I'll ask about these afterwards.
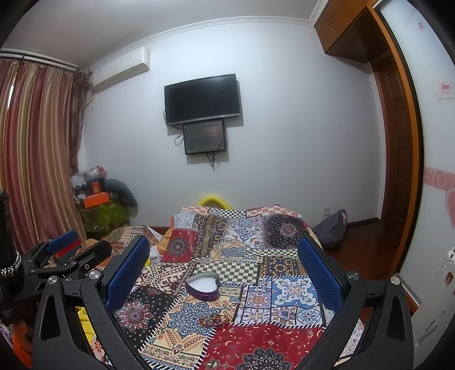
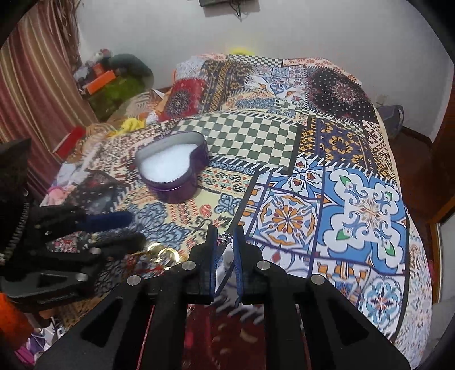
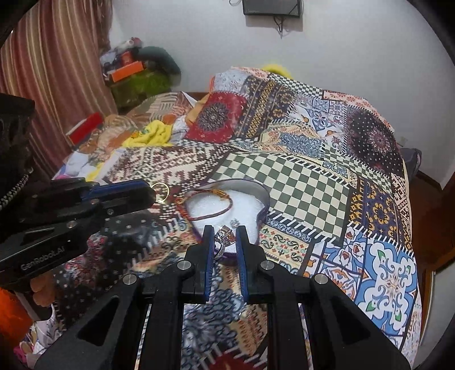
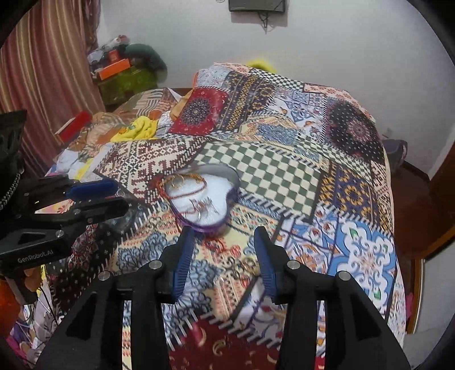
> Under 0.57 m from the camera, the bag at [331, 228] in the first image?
no
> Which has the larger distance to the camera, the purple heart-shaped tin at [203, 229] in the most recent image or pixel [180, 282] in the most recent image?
The purple heart-shaped tin at [203, 229] in the most recent image sits farther back.
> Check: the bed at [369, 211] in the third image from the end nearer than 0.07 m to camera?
no
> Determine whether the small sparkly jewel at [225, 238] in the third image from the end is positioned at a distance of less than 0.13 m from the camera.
no
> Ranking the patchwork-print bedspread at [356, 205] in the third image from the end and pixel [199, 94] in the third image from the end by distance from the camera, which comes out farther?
Pixel [199, 94] in the third image from the end is deeper.
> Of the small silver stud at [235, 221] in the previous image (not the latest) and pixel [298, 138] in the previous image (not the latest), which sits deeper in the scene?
It's pixel [298, 138] in the previous image (not the latest).
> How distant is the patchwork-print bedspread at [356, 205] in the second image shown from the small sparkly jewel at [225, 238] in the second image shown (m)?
Best guess: 0.15 m.
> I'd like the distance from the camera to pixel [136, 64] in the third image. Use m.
Somewhere near 1.05 m.
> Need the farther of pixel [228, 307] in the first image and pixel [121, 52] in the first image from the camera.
Pixel [121, 52] in the first image is the farther one.
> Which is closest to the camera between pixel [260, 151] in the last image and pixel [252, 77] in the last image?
Pixel [260, 151] in the last image sits closer.
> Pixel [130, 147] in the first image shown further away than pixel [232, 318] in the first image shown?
yes
